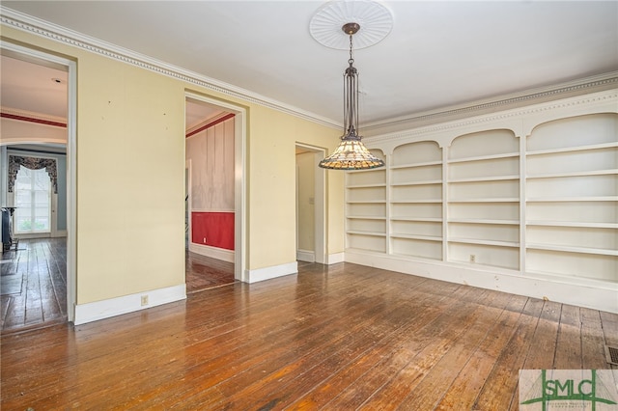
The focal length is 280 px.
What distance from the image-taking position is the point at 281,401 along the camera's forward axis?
168cm

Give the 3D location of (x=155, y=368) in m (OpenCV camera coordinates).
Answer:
(-1.13, 1.20, 2.03)

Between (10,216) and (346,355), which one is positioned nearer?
(346,355)

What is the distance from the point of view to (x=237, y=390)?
1785 mm

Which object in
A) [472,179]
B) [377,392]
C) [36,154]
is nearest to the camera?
[377,392]

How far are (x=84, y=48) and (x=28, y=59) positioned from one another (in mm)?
487

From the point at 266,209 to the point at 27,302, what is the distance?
3134mm

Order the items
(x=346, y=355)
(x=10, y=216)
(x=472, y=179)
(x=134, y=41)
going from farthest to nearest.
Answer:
(x=10, y=216) → (x=472, y=179) → (x=134, y=41) → (x=346, y=355)

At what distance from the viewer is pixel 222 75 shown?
361 centimetres

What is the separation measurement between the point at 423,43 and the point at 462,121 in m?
1.96

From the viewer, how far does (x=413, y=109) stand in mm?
4875

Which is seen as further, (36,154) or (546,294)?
(36,154)

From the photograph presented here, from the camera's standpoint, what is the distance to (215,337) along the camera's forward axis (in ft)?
8.23

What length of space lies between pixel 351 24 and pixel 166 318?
342 cm

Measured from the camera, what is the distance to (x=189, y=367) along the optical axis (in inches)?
80.1

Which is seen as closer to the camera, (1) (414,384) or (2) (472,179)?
(1) (414,384)

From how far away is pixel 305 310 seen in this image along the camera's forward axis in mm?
3186

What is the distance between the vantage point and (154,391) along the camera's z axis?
177 cm

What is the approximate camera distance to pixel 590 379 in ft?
6.30

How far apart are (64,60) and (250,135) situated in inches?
87.2

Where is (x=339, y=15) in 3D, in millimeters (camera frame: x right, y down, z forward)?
(261, -1630, 2365)

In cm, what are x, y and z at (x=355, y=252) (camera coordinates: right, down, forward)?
(97, 97, 571)

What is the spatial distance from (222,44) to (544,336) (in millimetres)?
4264
